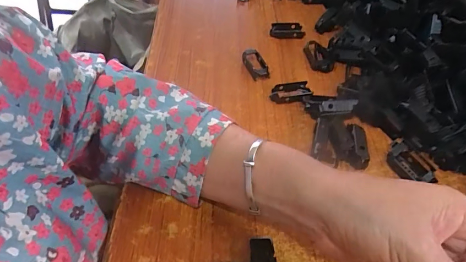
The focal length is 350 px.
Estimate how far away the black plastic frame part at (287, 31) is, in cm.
49.8
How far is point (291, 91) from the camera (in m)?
0.41
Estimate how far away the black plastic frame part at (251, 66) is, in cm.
44.4
